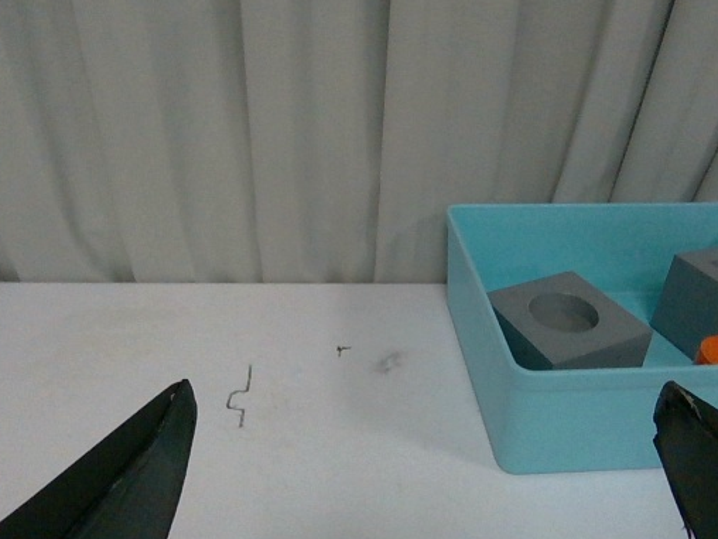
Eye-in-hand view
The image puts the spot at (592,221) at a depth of 546 millimeters.
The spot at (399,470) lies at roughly 402 millimeters from the camera.
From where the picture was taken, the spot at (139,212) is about 541 millimeters away.
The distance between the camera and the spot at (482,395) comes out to 432 millimeters.
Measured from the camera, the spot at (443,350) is 513 millimeters away.
